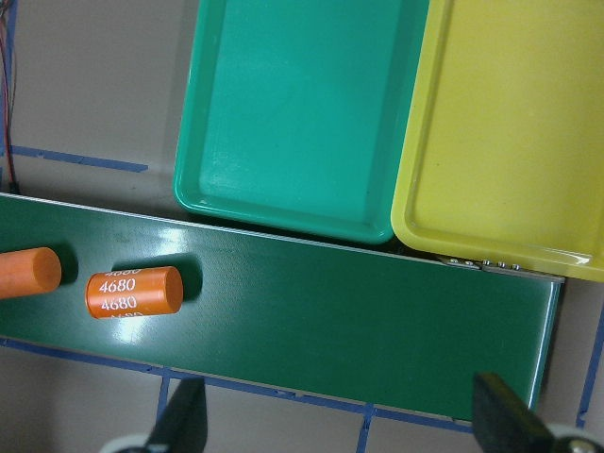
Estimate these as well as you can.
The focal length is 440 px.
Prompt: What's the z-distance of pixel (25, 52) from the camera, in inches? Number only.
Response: 20

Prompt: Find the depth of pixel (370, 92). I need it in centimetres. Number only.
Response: 48

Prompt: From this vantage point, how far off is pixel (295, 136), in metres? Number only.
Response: 0.49

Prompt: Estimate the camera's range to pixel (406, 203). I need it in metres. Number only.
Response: 0.46

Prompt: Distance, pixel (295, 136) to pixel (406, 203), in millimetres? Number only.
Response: 144

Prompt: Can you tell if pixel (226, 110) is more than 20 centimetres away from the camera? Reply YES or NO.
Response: YES

